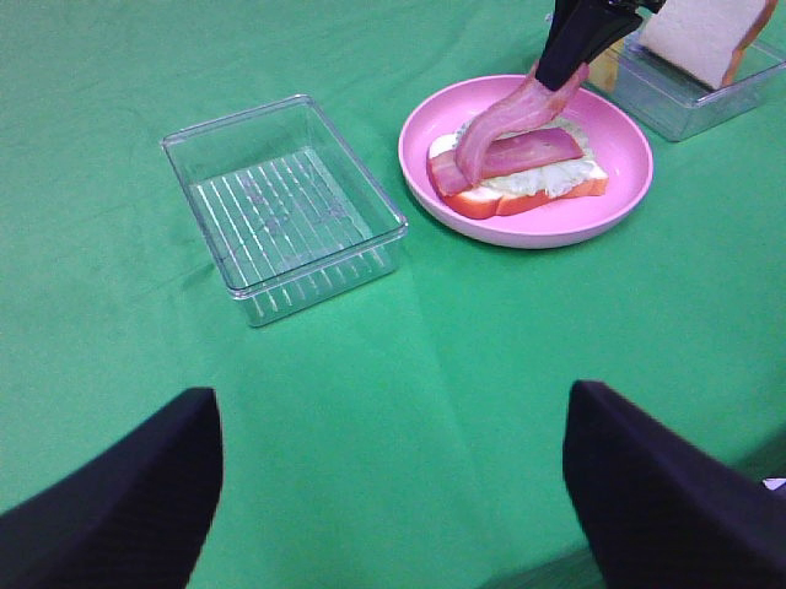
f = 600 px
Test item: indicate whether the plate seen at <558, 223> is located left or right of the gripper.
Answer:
Right
